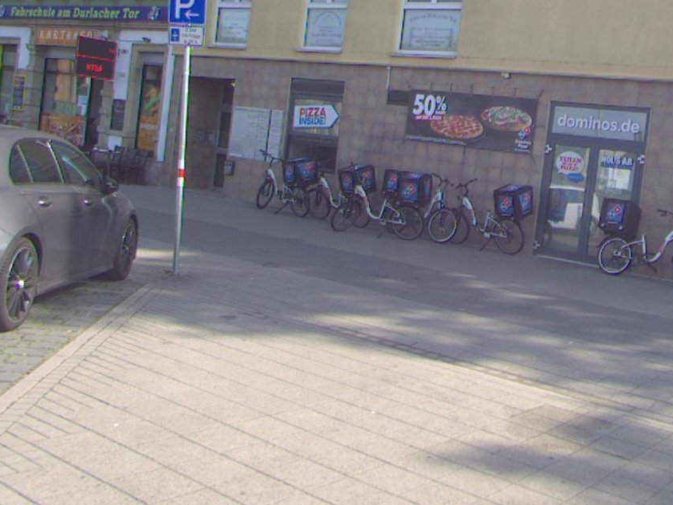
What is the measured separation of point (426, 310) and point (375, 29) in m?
9.40

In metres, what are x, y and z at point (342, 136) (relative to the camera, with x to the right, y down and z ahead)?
(0.16, -2.43, 17.31)

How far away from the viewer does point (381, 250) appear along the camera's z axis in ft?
43.3

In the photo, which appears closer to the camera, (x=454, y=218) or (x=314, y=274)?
(x=314, y=274)

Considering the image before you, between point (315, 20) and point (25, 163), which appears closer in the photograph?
point (25, 163)

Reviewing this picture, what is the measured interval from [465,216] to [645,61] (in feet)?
14.2

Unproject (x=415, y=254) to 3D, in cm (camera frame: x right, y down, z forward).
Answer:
(131, 3, 1306)

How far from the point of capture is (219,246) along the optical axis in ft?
40.4

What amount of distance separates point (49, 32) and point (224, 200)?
9018 millimetres

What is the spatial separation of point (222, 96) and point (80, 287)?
14189mm

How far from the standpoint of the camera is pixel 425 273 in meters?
11.1

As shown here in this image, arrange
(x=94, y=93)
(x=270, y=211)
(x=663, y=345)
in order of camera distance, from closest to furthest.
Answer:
(x=663, y=345)
(x=270, y=211)
(x=94, y=93)

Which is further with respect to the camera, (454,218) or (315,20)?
(315,20)

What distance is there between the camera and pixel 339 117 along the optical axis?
17485 mm

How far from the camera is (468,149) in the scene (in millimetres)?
15154

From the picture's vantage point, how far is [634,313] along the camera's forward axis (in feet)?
30.8

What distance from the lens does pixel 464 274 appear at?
453 inches

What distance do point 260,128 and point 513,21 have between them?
6.95 metres

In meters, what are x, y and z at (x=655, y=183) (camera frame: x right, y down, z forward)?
(5.38, -1.11, 12.61)

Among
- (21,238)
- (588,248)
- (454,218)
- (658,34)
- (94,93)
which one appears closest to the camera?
(21,238)

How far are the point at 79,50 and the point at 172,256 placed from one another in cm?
1265

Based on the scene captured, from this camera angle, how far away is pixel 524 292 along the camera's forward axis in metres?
10.3

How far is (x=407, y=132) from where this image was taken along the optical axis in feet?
52.9
